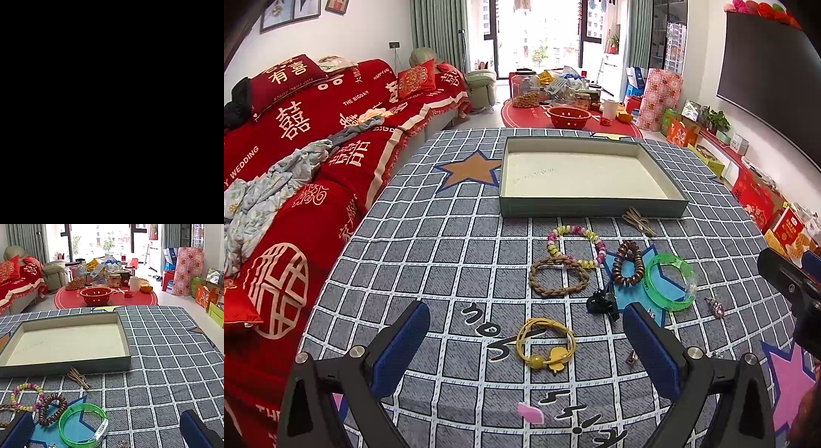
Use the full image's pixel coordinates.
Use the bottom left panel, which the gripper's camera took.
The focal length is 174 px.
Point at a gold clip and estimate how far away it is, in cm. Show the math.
Location: (78, 378)
Endpoints: (69, 371), (91, 388)
Size in the image = √((91 − 69)² + (388 − 371)²) = 28 px
Actual size ≈ 5.2 cm
Distance from the camera = focal length × actual size ÷ size in the image = 174 × 5.2 ÷ 28 = 32.3 cm
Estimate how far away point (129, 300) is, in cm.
97.9
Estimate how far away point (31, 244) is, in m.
2.589
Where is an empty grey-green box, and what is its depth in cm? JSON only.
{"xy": [65, 368], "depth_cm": 32.4}
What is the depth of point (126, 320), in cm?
50.5
